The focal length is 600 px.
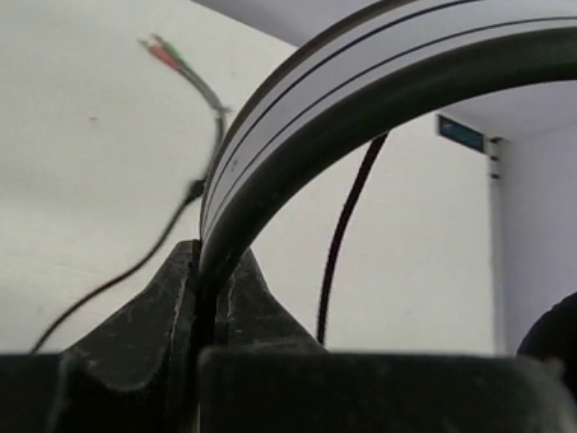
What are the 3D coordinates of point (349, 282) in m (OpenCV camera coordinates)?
(0.068, 0.075, 0.697)

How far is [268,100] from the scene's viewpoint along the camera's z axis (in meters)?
0.115

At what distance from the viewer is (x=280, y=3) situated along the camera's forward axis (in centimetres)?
64.5

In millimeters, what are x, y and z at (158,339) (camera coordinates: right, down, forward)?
(-19, 18, 87)

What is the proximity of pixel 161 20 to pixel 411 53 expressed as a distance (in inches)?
22.09

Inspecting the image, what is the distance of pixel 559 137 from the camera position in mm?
901

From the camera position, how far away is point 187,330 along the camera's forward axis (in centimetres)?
9.7

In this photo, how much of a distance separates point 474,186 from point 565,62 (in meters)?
0.816

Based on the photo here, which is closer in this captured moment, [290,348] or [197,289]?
[290,348]

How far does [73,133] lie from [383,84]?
488 mm

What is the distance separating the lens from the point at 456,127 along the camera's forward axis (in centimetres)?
87.5

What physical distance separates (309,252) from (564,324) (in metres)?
0.479

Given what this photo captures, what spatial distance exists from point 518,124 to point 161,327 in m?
0.901

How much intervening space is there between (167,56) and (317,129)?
54.3 centimetres

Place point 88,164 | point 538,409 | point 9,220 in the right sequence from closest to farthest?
point 538,409, point 9,220, point 88,164

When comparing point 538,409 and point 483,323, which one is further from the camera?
point 483,323

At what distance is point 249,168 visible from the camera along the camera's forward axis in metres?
0.105

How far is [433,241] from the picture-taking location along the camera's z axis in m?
0.799

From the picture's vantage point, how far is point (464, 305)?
813 mm

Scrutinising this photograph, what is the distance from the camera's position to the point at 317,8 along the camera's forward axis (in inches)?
25.62

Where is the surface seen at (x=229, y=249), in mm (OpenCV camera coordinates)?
(-11, 6, 106)

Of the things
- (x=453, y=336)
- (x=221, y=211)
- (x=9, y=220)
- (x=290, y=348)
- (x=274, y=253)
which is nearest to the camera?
(x=290, y=348)

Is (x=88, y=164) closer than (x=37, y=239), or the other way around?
(x=37, y=239)
